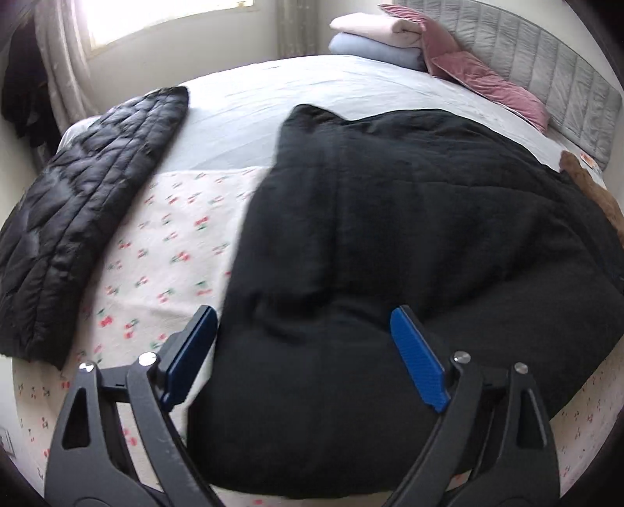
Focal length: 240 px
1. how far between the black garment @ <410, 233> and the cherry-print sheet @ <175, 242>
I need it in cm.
approx. 18.0cm
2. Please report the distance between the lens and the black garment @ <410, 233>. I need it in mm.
approx. 138mm
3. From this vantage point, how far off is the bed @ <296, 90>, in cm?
approx. 48.7cm
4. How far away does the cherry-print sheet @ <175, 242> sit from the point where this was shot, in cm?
approx. 18.4cm
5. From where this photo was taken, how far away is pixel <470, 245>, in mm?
approx. 129mm
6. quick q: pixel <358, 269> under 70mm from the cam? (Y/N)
N
